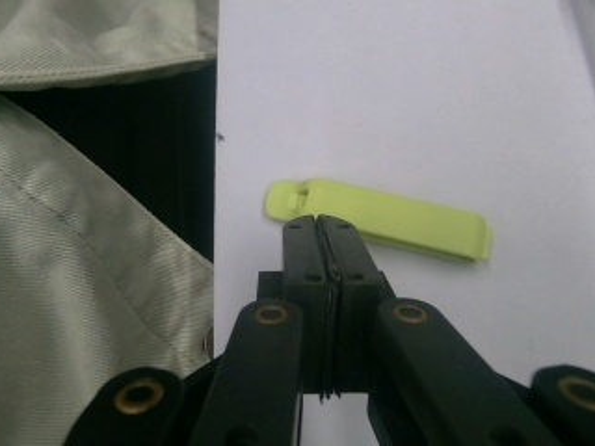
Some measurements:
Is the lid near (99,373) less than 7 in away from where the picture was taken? no lid in this image
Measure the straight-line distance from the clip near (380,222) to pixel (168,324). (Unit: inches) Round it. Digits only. 4
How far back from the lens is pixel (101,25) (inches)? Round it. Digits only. 8
